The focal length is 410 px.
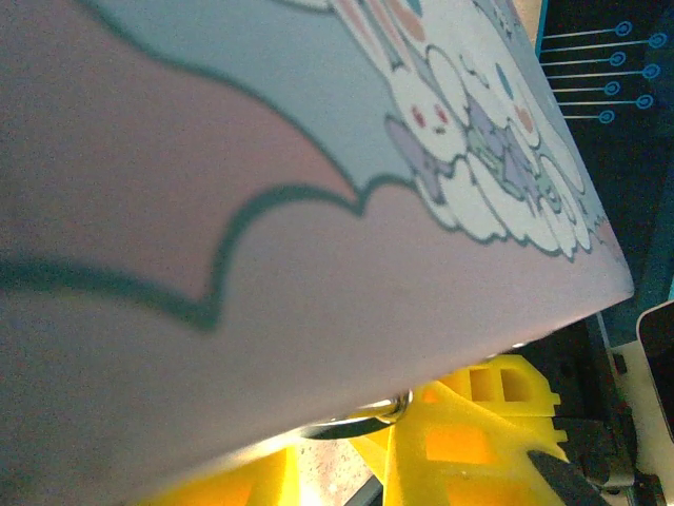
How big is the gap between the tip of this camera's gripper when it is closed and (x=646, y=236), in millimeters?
614

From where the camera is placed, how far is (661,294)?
54.2 cm

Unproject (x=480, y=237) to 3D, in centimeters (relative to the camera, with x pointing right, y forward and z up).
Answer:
(2.5, 7.2, 0.3)

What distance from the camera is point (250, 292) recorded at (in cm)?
4.1

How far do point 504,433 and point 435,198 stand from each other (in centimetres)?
4.0

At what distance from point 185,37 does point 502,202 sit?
0.211 ft

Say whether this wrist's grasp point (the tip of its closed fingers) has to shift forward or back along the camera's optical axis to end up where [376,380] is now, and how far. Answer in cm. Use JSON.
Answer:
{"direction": "back", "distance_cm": 4.5}

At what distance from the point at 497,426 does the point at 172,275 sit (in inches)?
2.34

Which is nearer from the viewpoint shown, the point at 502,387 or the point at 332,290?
the point at 332,290

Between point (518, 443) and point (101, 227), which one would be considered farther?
point (518, 443)

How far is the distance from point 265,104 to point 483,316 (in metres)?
0.046

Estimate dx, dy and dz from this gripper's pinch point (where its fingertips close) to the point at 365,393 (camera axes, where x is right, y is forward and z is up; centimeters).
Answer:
(0.2, -4.7, 1.8)

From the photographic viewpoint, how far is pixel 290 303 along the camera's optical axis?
43mm

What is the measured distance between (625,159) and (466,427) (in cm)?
62.1

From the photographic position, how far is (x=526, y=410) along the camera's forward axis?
0.430 feet

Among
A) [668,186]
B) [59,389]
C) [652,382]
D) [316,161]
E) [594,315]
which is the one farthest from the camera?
[668,186]

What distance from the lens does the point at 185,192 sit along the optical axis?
39 mm

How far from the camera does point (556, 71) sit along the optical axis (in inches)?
22.82

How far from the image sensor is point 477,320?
0.212ft

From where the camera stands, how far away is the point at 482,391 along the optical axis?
13.4cm

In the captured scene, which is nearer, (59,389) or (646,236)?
(59,389)

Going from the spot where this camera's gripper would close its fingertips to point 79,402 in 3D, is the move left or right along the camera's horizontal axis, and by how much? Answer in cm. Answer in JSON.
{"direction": "left", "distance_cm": 2.1}

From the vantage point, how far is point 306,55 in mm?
55

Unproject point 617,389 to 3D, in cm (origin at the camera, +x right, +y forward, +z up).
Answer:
(10.1, 14.6, -4.9)

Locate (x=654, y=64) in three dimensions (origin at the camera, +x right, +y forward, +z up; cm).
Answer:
(40.4, 51.7, 23.8)

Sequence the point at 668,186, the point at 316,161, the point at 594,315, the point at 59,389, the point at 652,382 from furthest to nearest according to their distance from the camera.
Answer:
the point at 668,186
the point at 594,315
the point at 652,382
the point at 316,161
the point at 59,389
